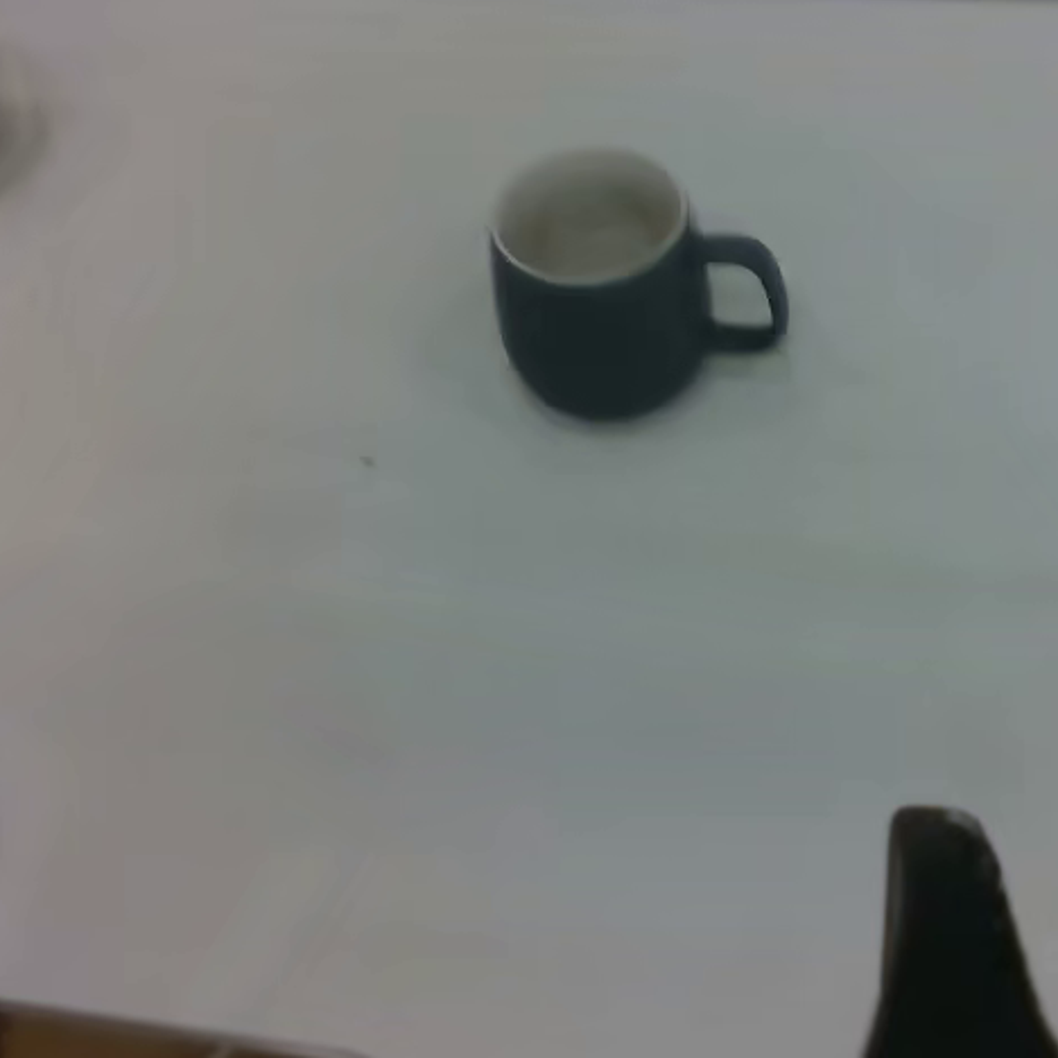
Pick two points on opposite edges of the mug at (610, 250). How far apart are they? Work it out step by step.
True span ≈ 10.8 cm
Edges: (561, 154), (683, 389)
Span in the image = √((683 − 561)² + (389 − 154)²) = 265 px
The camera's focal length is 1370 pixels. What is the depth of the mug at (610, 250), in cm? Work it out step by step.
Depth = focal length × true span / span in the image = 1370 × 10.8 / 265 = 55.8 cm
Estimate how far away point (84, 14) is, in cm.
77.8
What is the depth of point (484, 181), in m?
0.68
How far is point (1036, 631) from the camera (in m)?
0.52
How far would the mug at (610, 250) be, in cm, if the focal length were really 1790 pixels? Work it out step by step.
Depth = focal length × true span / span in the image = 1790 × 10.8 / 265 = 73.0 cm
